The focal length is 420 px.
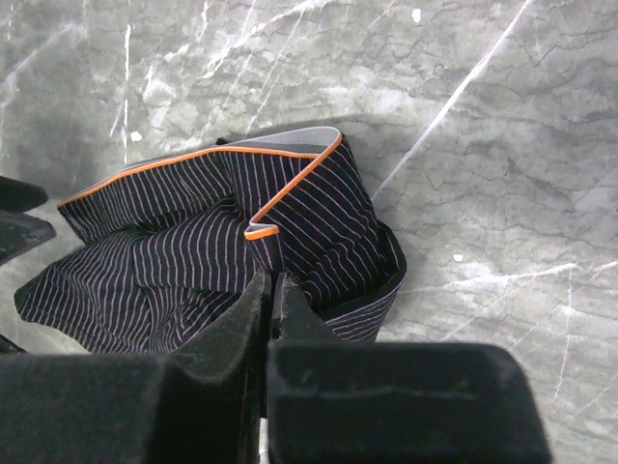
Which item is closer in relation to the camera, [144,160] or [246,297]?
[246,297]

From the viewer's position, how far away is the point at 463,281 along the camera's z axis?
0.20 meters

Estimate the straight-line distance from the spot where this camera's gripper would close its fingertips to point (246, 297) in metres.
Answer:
0.03

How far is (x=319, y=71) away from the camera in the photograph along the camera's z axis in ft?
0.66

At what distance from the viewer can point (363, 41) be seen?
187mm

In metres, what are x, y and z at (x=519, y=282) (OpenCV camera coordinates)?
(0.095, 0.023, 0.192)

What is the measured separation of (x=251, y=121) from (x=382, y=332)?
0.438 feet

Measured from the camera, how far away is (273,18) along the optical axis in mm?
201

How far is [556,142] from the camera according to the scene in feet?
0.56

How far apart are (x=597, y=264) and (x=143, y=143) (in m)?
0.25

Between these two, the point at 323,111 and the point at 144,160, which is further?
the point at 144,160

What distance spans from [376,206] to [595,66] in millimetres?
102

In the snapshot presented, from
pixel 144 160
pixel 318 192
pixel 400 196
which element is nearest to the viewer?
pixel 318 192

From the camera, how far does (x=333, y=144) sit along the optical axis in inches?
7.19

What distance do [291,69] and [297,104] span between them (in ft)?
0.06

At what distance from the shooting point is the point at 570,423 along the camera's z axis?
202 millimetres

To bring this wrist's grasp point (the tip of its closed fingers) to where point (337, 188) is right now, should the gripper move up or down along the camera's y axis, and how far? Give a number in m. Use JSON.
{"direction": "up", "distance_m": 0.037}

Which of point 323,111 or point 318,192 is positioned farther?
point 323,111

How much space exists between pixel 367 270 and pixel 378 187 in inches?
1.65

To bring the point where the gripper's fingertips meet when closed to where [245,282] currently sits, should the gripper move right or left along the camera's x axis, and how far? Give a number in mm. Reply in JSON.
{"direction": "left", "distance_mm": 24}

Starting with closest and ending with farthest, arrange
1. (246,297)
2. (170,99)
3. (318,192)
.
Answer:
1. (246,297)
2. (318,192)
3. (170,99)

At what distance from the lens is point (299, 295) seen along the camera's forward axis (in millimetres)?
120

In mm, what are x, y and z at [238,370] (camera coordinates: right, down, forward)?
(-11, 22, 67)

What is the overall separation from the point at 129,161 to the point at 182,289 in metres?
0.09

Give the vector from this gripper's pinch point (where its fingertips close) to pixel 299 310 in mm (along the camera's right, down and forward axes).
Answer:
(8, 2, -43)

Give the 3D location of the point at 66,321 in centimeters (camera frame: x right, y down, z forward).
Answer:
(-18.7, 6.9, 31.5)

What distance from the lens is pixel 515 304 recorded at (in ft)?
0.64
